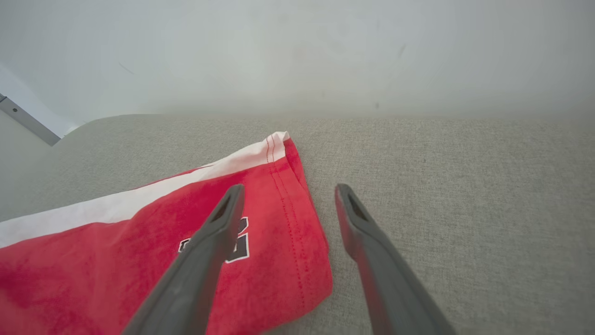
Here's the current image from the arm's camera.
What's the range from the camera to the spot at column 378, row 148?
18.0 centimetres

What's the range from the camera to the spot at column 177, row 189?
17.9 centimetres

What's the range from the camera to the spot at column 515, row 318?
9.8 centimetres

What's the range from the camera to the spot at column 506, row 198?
13.6 centimetres

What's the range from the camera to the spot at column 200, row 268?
6.6 centimetres

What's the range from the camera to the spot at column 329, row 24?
28.5 centimetres

